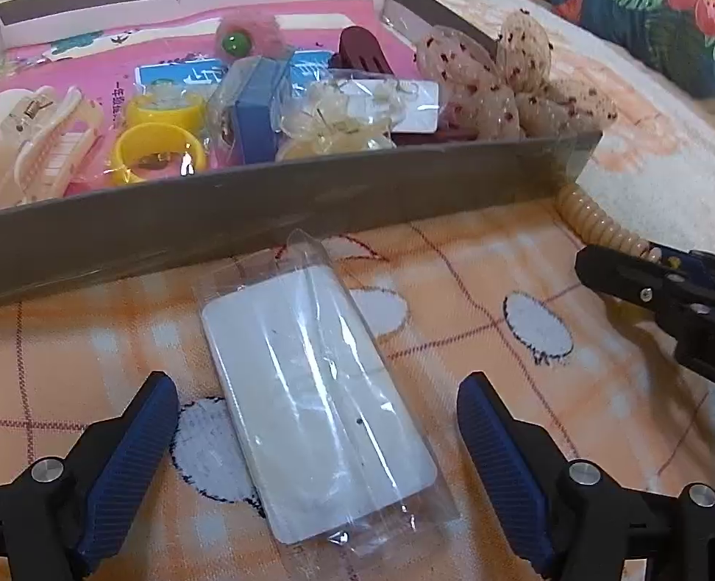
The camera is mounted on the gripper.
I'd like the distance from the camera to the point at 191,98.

The depth is 17.9 cm.

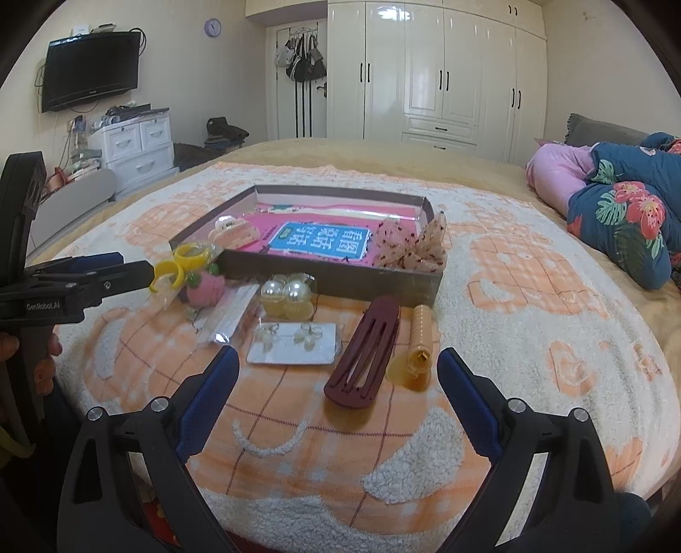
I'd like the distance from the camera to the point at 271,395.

The depth is 15.5 cm.

